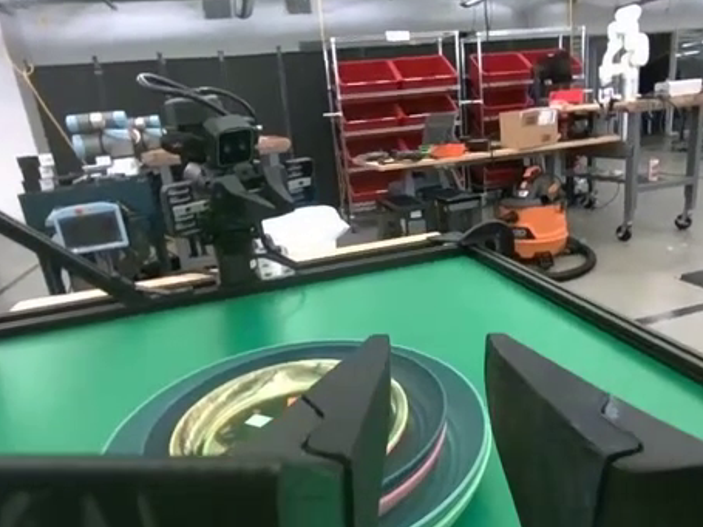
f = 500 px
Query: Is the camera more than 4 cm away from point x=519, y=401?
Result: yes
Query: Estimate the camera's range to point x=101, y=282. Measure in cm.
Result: 68.8 cm
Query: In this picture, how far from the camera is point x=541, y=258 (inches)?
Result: 121.8 in
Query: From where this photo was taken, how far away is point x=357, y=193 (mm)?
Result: 3886 mm
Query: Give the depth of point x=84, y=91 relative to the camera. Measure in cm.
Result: 398.7 cm
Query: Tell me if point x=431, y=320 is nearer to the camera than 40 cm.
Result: no
